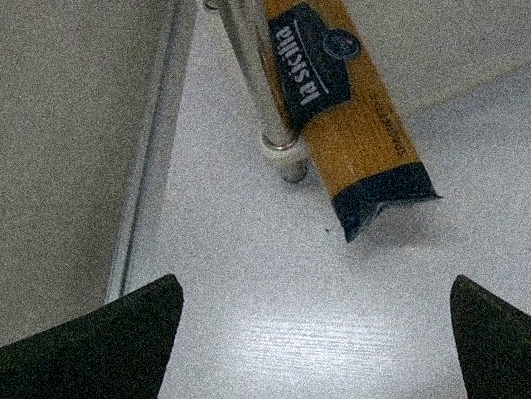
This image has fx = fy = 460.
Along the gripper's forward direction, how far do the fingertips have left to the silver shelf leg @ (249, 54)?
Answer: 0.172 m
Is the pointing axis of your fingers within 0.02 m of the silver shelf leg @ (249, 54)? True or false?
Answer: false
